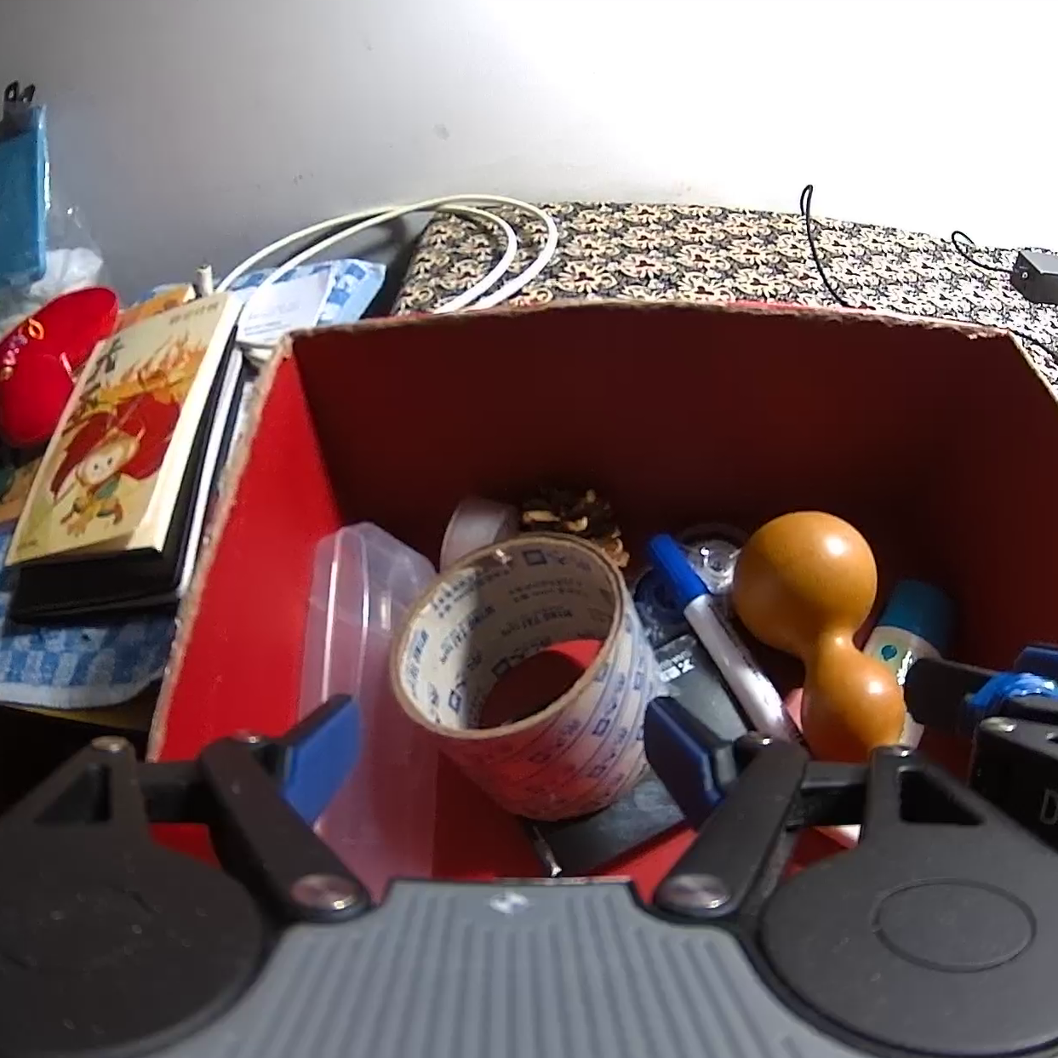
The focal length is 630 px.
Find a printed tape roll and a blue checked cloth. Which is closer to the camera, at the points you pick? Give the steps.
Printed tape roll: pixel (579, 753), depth ≈ 17.8 cm
Blue checked cloth: pixel (0, 660), depth ≈ 30.2 cm
Depths: 17.8 < 30.2
Closer: printed tape roll
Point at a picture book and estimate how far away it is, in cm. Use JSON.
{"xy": [128, 447], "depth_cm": 32.8}
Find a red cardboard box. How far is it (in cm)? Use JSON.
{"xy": [647, 315], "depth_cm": 20.1}
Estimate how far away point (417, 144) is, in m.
0.475
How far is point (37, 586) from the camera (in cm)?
30.8
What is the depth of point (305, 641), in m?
0.212
